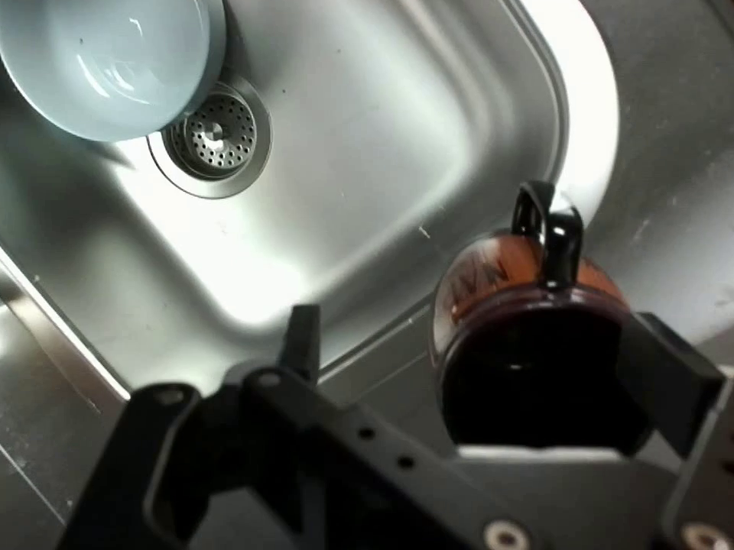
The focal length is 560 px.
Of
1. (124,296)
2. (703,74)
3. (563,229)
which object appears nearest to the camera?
(563,229)

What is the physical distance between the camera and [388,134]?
44.7 centimetres

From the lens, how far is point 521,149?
15.88 inches

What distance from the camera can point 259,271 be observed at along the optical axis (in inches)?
19.53

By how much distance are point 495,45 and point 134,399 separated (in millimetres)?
357

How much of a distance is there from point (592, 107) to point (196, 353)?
34.5 cm

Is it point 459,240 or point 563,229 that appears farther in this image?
point 459,240

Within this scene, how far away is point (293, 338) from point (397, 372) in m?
0.213

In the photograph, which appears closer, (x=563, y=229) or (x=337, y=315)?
(x=563, y=229)

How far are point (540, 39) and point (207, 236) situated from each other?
1.074 ft

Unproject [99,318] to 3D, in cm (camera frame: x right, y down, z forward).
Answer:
(-19.9, 3.3, 41.2)

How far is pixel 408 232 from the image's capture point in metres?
0.461

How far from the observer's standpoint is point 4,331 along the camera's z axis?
0.438m

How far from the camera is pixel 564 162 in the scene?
0.942 feet

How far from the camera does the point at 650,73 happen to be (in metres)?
0.282

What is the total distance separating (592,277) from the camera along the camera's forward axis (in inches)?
8.94

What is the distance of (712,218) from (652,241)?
0.099 feet

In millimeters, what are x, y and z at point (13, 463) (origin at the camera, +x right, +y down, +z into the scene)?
(-309, 165, 482)

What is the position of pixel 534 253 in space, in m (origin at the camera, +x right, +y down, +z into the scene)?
(0.070, -0.009, 0.236)

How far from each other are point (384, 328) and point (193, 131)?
0.261 metres

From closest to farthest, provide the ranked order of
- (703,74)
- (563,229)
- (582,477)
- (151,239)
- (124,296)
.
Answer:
(582,477), (563,229), (703,74), (124,296), (151,239)

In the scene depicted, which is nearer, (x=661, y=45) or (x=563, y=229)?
(x=563, y=229)

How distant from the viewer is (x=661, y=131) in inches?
11.28
